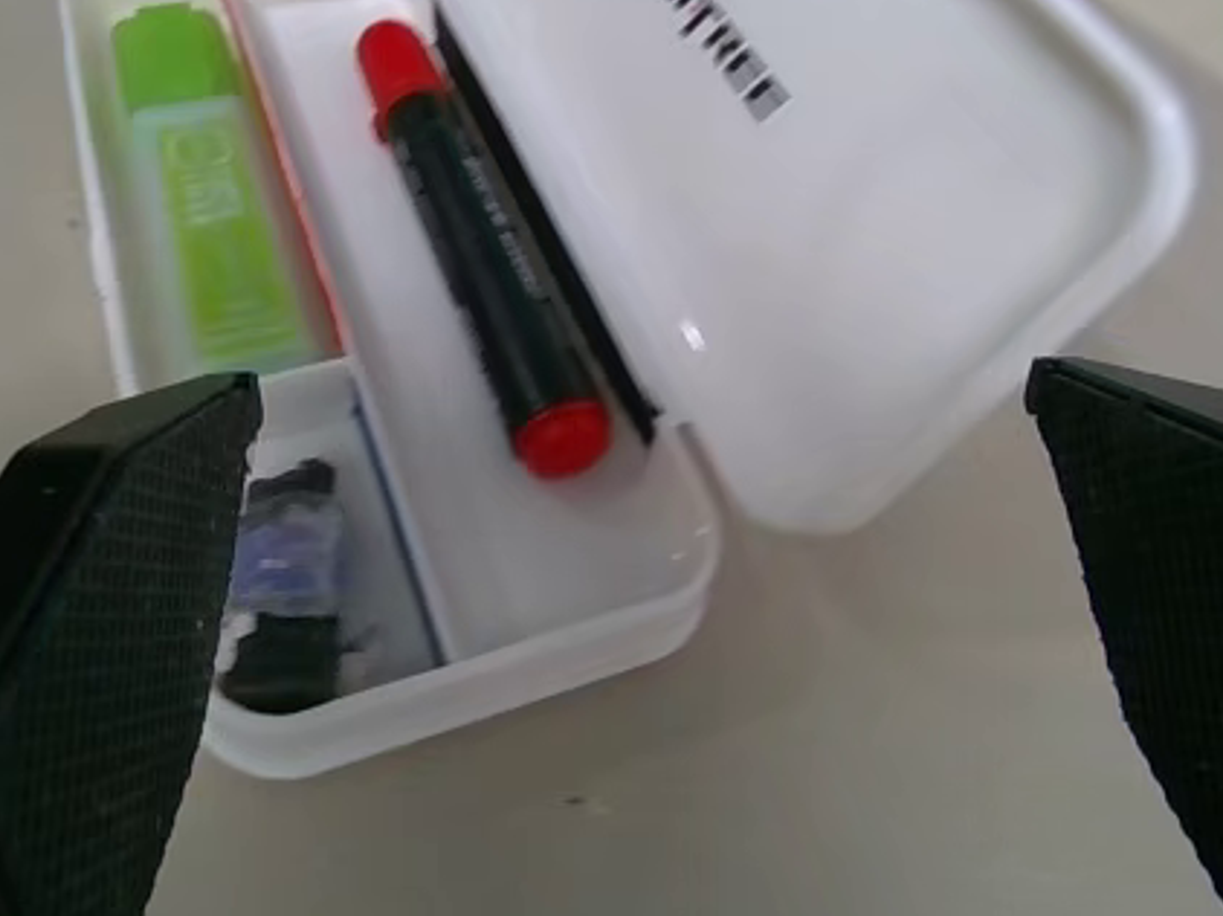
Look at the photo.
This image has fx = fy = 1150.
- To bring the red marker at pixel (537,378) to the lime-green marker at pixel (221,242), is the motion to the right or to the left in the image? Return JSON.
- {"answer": "left"}
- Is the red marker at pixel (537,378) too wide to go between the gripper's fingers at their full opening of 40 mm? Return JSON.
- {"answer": false}
